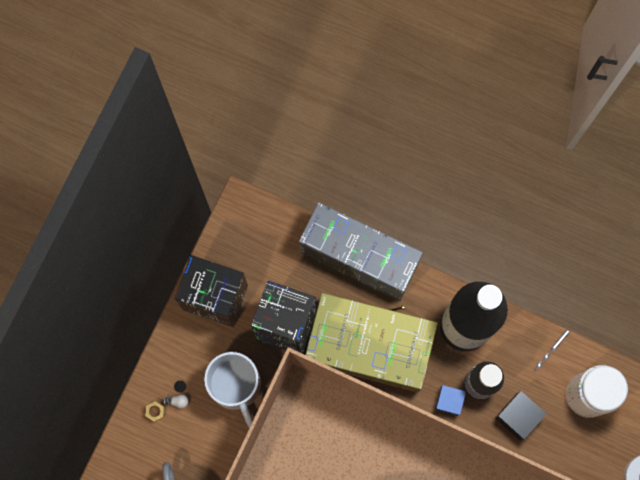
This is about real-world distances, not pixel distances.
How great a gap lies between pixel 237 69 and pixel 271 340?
1.17 m

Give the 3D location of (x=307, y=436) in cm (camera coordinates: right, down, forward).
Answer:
(-1.8, 28.7, 198.2)

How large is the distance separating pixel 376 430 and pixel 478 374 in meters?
0.19

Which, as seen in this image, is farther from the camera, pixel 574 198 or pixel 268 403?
pixel 574 198

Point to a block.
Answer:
[520, 415]

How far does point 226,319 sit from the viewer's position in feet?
6.36

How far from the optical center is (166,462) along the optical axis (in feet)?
6.31

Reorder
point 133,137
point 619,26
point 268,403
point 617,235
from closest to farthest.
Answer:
point 133,137, point 268,403, point 619,26, point 617,235

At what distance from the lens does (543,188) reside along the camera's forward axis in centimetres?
292.1

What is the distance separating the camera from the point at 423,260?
2.89m

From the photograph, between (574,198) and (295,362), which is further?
(574,198)

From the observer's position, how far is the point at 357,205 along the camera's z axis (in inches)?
114.77

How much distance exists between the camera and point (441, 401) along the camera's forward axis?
6.429 ft

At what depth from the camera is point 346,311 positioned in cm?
195.5

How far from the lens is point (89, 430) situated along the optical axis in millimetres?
2334

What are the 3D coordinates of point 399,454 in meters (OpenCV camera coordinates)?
(0.116, 0.313, 1.977)

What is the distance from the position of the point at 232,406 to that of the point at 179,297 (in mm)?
174

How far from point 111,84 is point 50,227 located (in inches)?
55.83
